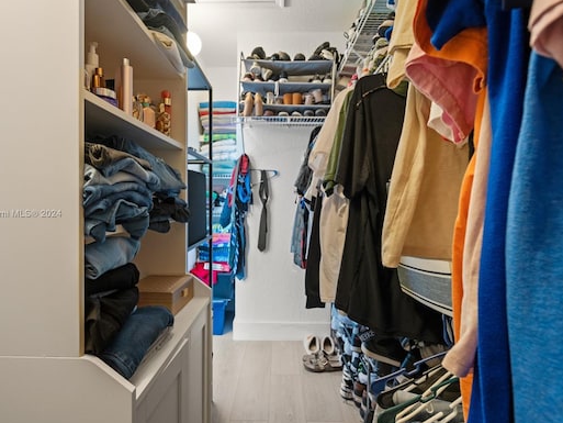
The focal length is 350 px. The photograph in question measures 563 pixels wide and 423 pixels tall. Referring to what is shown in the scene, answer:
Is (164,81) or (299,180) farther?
(299,180)

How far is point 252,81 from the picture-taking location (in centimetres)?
268

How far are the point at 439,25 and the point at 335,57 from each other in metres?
2.43

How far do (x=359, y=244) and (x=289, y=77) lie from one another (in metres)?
2.07

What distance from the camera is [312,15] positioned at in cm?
266

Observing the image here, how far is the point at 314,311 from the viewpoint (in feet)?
10.00

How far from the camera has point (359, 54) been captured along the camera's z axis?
89.2 inches

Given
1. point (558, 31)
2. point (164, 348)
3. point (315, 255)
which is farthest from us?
point (315, 255)

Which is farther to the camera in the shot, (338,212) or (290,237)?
(290,237)

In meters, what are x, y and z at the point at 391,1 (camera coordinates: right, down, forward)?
(0.25, -0.48, 0.82)

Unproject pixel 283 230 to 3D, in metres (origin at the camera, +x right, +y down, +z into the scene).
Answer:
(0.02, 0.16, 3.00)

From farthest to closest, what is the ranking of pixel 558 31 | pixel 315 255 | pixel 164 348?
1. pixel 315 255
2. pixel 164 348
3. pixel 558 31

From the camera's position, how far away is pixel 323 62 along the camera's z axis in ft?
8.74

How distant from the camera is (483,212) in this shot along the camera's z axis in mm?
442

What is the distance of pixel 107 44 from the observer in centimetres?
106

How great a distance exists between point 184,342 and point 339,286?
539mm

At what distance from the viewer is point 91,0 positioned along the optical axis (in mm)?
796

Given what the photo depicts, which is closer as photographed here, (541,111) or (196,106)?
(541,111)

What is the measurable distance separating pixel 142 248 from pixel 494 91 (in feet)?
4.52

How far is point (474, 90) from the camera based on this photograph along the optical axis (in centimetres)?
52

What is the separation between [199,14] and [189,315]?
2.31m

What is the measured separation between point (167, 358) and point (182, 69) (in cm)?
98

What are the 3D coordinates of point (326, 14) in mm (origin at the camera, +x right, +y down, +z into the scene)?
(332, -1459, 2637)
